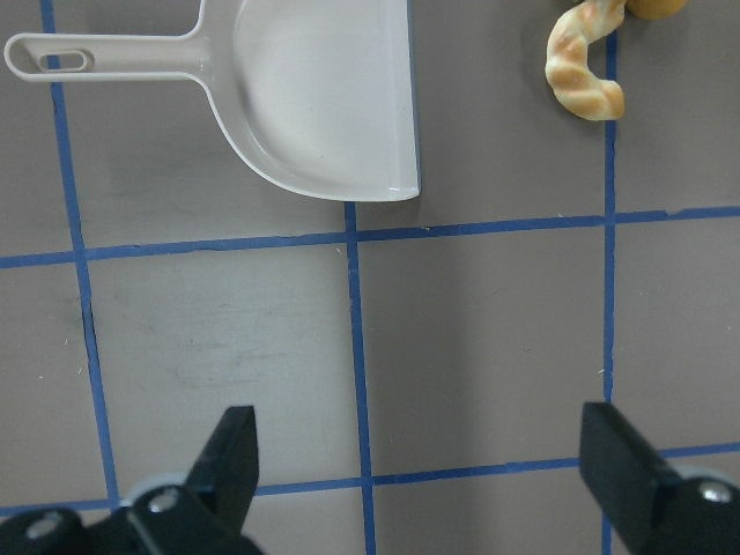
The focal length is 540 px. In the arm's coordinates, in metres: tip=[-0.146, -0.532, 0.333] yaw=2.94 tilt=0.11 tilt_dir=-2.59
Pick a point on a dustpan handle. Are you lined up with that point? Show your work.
Dustpan handle: pixel (39, 57)
Going straight down, the gripper lands at: (371, 269)
Error right in the picture ~ -0.232 m
Error up in the picture ~ 0.167 m
Picture right, in the arm's axes = (cos(yaw), sin(yaw)) = (cos(2.94), sin(2.94)) = (-0.980, 0.200)
Picture up, in the arm's axes = (-sin(yaw), cos(yaw)) = (-0.200, -0.980)
Move = error right * picture right + error up * picture up = -0.232 * (-0.980, 0.200) + 0.167 * (-0.200, -0.980) = (0.194, -0.210) m
New position = tip + move = (-0.146, -0.532) + (0.194, -0.210) = (0.048, -0.742) m
Distance to move = sqrt(0.194**2 + (-0.210)**2) = 0.286 m
Lined up (within 0.02 m)? 0.286 >= 0.02, so no
